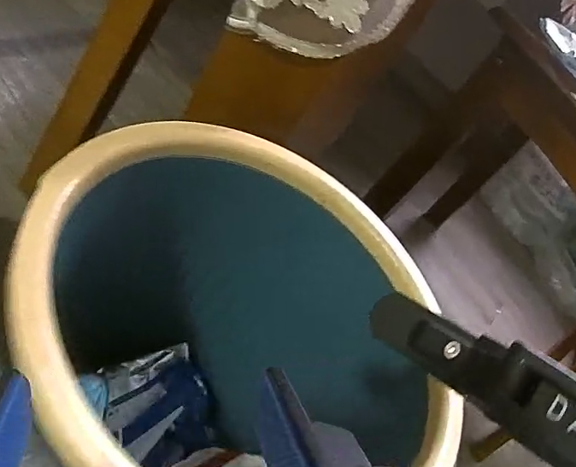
Taking depth into account, what's the distance between the spot at [77, 205] and the spot at [508, 152]?
(a) 571 millimetres
(b) 860 millimetres
(b) 860 millimetres
Taking depth into account, what's the distance between the spot at [500, 462] and the spot at [506, 42]?
(a) 312 millimetres
(b) 580 millimetres
(b) 580 millimetres
Taking depth into account, what's the distance between the spot at [238, 458] and the spot at [353, 333]?
(a) 387 millimetres
(b) 671 millimetres
(c) 129 millimetres
(d) 223 millimetres
(c) 129 millimetres
Could you figure out which of the spot at [506, 42] and the spot at [238, 458] is farther away?
(a) the spot at [238, 458]
(b) the spot at [506, 42]
(b) the spot at [506, 42]
Guess how far the spot at [77, 205] is from the lens.
(a) 243 millimetres
(b) 380 millimetres
(c) 597 millimetres
(a) 243 millimetres
